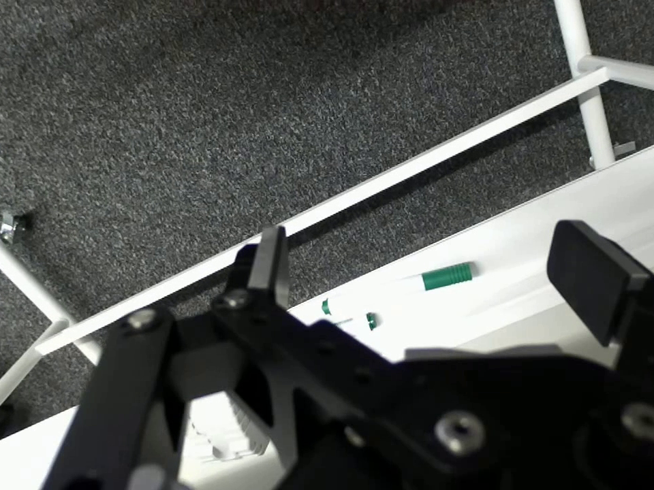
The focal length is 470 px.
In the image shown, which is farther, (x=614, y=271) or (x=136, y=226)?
(x=136, y=226)

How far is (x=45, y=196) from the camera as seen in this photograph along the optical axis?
1214mm

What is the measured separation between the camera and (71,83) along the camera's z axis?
1.094 metres

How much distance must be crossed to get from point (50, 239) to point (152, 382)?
1360mm

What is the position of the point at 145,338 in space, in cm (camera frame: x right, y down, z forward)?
(-4.0, 2.1, 10.7)

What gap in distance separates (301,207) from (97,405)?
1.092m

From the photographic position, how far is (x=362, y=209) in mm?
1170

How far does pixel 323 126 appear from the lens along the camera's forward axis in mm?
1113

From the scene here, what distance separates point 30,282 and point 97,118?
446 millimetres

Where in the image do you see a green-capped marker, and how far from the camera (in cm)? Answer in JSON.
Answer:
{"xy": [398, 288], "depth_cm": 43.4}

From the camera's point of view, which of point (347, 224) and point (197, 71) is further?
point (347, 224)

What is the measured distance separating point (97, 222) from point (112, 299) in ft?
0.773

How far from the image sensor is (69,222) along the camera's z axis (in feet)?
4.079

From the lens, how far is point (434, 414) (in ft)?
0.248

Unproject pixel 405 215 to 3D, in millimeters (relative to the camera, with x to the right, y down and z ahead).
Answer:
(200, -75, 1171)

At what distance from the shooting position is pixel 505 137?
1079mm

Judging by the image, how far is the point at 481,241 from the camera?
0.413 meters

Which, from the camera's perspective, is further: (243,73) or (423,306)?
(243,73)
